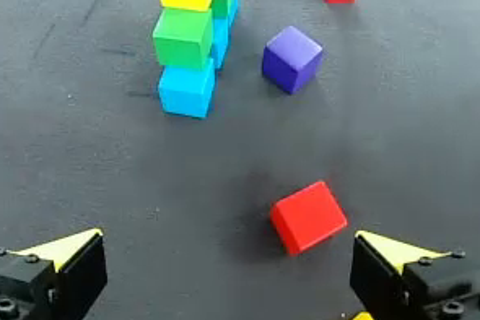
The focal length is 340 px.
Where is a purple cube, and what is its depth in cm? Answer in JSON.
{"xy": [293, 56], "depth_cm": 22.6}
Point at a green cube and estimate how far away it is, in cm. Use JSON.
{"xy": [181, 31], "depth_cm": 19.9}
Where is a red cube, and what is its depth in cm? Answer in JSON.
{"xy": [306, 216], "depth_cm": 17.3}
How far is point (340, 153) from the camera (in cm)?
22.3
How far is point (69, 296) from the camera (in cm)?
7.4
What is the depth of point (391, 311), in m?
0.070
